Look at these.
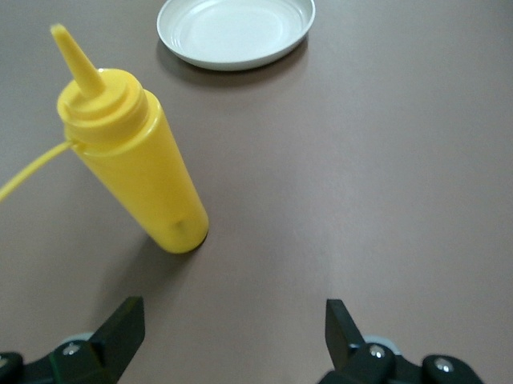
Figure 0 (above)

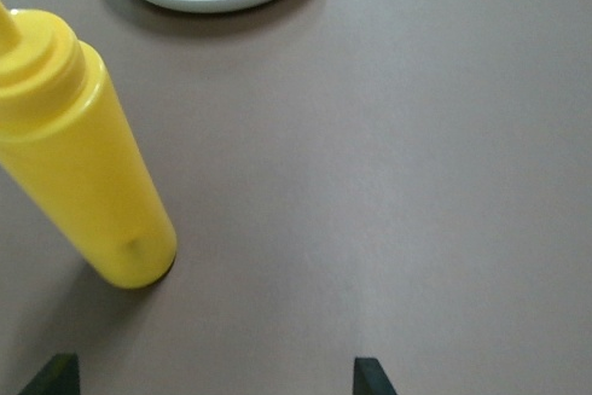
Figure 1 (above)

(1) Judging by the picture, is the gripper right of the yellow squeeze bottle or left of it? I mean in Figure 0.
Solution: right
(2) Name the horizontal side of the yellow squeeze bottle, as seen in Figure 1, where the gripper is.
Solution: right
